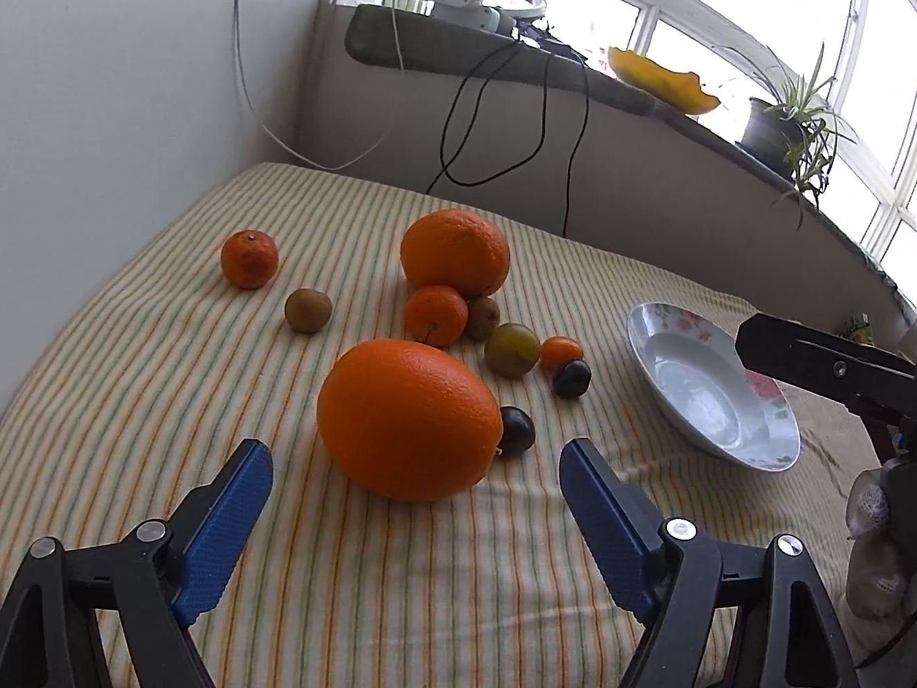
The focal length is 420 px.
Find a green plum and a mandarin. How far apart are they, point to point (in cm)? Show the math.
Green plum: at (512, 349), depth ≈ 23.9 cm
Mandarin: at (435, 316), depth ≈ 24.4 cm
Gap in the image plane ≈ 4.8 cm
Depth gap = 24.4 − 23.9 = 0.5 cm
Total distance = √(gap in the image plane² + depth gap²) = √(4.8² + 0.5²) = 4.8 cm
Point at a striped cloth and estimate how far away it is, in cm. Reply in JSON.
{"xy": [356, 614], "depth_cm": 12.8}
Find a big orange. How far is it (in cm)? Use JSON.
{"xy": [409, 420], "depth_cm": 14.3}
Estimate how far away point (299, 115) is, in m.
0.506
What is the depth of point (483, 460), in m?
0.155
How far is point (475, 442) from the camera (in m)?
0.150
